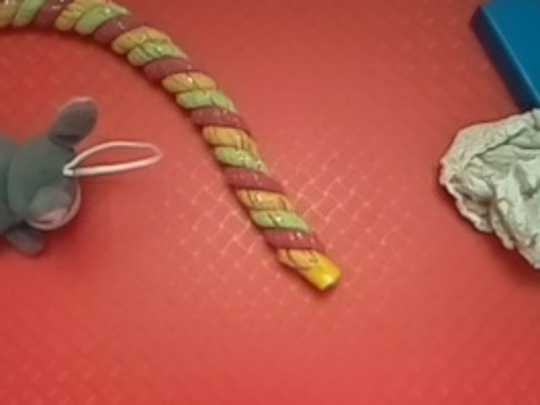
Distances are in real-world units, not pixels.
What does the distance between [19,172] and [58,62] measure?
77 mm

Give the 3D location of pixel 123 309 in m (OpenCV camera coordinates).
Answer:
(-0.064, 0.046, 0.294)

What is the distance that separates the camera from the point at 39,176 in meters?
0.265

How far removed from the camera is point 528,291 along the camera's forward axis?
295 millimetres

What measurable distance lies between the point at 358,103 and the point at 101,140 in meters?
0.118

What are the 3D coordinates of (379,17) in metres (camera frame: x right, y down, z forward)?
(0.051, -0.086, 0.328)

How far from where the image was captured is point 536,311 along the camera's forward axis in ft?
0.958

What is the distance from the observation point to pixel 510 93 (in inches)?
12.52

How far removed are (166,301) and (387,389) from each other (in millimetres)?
104

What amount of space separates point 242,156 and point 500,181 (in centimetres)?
11.1

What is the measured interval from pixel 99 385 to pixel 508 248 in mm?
191

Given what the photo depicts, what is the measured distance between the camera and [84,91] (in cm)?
32.0

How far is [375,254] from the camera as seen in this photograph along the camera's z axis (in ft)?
0.981

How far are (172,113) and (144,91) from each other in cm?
1.7

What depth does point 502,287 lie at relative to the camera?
0.295 m

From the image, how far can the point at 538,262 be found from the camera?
0.288 m

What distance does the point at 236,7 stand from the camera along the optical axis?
0.330 meters

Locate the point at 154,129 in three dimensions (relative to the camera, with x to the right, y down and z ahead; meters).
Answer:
(-0.052, -0.033, 0.314)
